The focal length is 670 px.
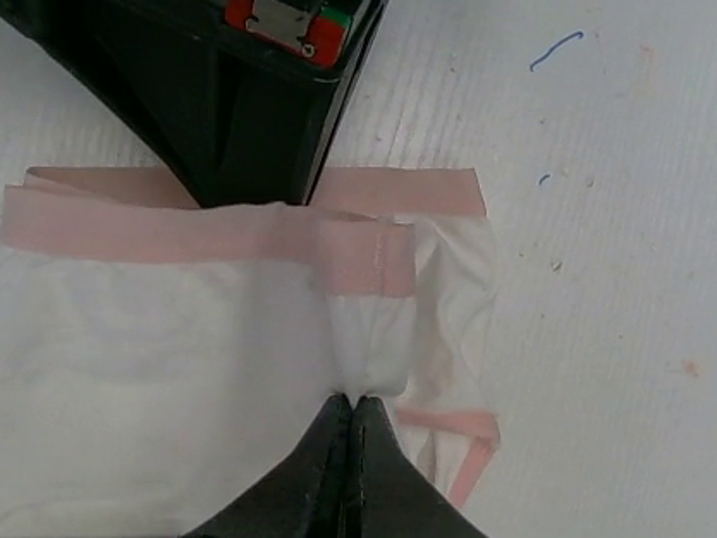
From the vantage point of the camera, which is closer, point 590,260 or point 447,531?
point 447,531

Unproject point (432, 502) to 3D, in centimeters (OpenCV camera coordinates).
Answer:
(1.0, 3.0, 8.5)

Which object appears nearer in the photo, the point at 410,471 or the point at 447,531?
the point at 447,531

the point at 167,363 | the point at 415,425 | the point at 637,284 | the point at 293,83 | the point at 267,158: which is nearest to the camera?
the point at 293,83

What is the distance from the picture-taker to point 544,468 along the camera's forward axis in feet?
0.783

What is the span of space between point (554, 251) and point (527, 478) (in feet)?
0.271

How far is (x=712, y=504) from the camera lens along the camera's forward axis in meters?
0.257

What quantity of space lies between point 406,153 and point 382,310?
0.052m

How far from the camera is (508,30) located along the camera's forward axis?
0.226 meters

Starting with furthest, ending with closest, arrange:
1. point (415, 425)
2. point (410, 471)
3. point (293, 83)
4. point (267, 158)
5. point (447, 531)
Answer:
point (415, 425)
point (267, 158)
point (293, 83)
point (410, 471)
point (447, 531)

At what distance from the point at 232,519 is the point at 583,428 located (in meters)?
0.191

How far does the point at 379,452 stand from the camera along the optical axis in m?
0.104

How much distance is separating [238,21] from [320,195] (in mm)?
104

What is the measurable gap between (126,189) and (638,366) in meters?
0.189

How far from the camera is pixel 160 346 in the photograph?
0.660 ft

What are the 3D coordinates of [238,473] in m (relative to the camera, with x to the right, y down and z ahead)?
(-0.037, 0.063, 0.205)

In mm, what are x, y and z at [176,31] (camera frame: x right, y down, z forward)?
(-31, -40, 117)

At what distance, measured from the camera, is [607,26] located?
23.4 cm

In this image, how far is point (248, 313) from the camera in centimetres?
19.9

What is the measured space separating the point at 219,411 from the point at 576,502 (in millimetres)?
137

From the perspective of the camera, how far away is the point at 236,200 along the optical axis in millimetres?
166

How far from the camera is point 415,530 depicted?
7.6cm

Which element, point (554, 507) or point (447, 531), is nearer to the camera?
point (447, 531)
